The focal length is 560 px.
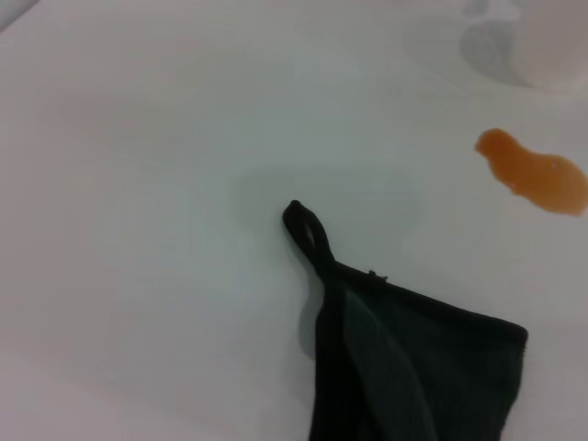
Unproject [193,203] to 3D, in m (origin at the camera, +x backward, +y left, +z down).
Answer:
(-0.299, 0.050, -0.010)

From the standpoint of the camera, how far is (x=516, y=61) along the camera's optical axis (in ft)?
1.224

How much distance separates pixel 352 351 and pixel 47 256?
155 millimetres

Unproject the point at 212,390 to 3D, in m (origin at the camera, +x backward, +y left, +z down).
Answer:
(-0.240, 0.032, 0.072)

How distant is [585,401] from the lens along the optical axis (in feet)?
0.808

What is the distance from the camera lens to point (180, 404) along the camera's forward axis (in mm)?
236

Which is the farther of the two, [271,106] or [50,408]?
[271,106]

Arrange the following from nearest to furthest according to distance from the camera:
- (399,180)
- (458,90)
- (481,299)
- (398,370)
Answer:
(398,370) → (481,299) → (399,180) → (458,90)

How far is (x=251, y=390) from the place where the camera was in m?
0.241

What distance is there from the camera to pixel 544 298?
276mm

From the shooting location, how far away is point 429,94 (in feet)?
1.187

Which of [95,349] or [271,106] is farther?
[271,106]

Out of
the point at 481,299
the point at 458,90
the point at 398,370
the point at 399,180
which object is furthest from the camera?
the point at 458,90

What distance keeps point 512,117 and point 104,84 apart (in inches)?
10.03

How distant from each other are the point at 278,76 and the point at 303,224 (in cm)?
12.3

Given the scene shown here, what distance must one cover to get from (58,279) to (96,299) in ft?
0.072

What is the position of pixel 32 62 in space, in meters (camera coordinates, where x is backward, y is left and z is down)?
(-0.357, 0.161, -0.101)

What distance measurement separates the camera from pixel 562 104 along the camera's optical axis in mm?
362

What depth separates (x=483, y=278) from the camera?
0.281 m

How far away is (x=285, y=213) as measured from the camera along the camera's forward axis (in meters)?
0.295

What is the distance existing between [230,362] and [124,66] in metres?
0.212

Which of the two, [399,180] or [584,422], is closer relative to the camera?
[584,422]

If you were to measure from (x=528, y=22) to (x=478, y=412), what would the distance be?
0.242m
